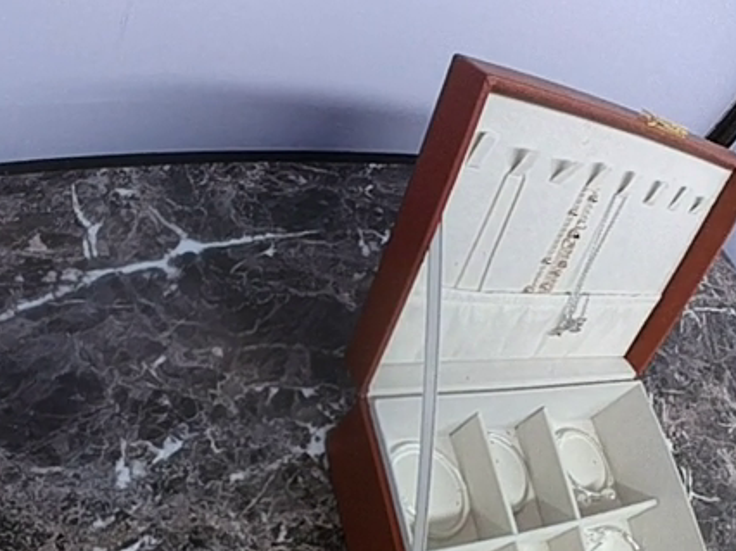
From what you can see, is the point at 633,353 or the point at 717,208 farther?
the point at 633,353

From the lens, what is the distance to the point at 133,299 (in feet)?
1.149

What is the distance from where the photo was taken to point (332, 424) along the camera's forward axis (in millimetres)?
351

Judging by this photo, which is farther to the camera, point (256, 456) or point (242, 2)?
point (242, 2)

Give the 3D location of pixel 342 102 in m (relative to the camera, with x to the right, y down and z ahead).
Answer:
(-0.019, -0.149, 0.501)

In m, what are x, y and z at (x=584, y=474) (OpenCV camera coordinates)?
(0.161, 0.139, 0.396)

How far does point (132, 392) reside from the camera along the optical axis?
312 millimetres

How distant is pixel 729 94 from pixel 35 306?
90.1cm

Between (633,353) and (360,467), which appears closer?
(360,467)

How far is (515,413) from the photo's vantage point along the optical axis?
1.218 ft

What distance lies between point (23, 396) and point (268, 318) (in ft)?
0.535

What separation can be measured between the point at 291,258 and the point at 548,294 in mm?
184

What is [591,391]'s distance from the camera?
0.381 m

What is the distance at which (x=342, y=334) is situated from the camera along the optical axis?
398mm

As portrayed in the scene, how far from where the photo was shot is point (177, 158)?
0.445 meters

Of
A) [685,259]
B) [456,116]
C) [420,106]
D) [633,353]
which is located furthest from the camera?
[420,106]

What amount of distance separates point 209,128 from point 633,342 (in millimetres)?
367

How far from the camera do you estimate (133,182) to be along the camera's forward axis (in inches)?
16.22

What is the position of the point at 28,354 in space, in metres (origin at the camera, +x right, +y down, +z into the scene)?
(-0.193, 0.043, 0.298)

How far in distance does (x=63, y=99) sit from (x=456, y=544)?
0.405 m

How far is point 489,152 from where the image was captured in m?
0.257

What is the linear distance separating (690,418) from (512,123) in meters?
0.402

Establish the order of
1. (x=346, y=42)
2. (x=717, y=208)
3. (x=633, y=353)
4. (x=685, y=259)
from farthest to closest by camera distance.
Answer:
(x=346, y=42) → (x=633, y=353) → (x=685, y=259) → (x=717, y=208)
